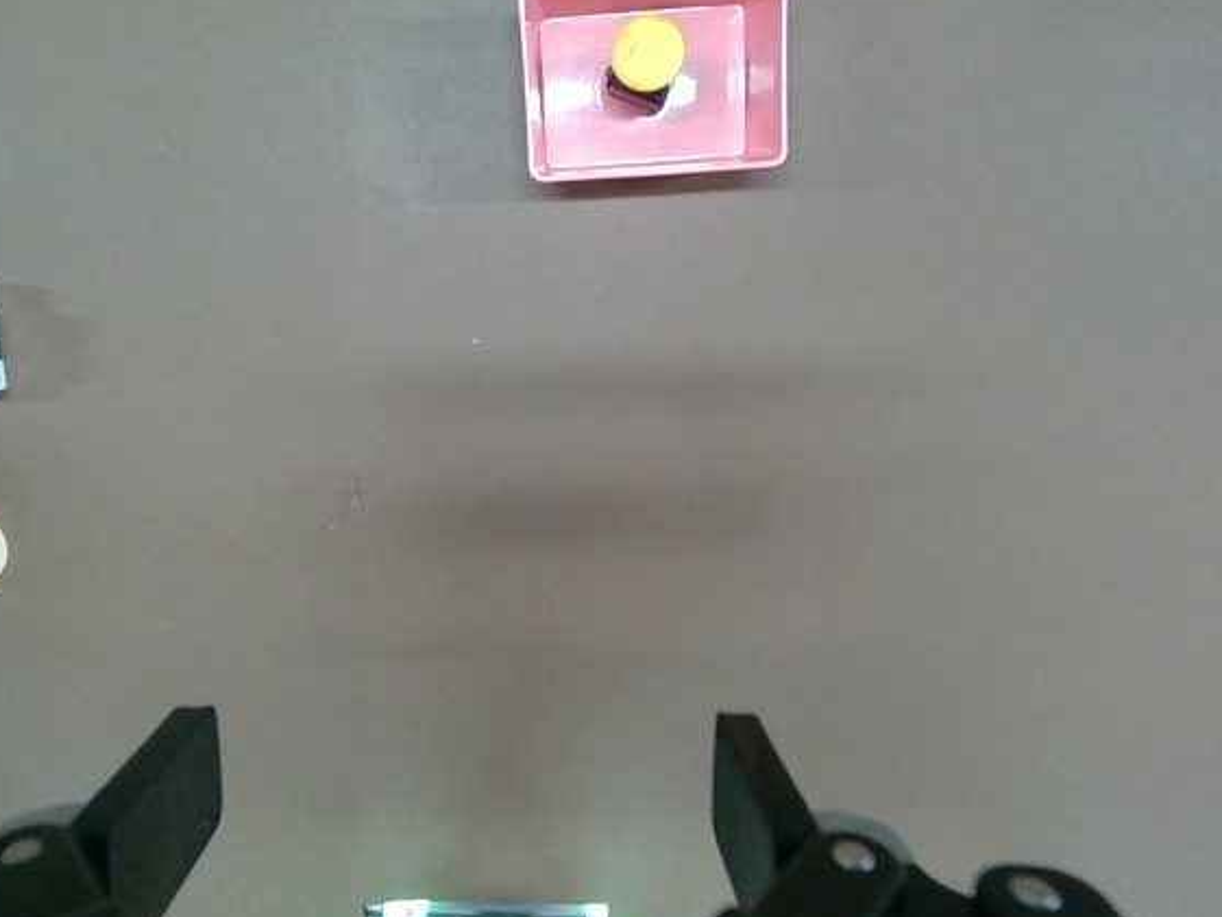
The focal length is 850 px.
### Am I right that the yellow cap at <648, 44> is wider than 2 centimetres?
yes

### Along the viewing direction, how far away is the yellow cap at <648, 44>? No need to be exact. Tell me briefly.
44 centimetres from the camera.

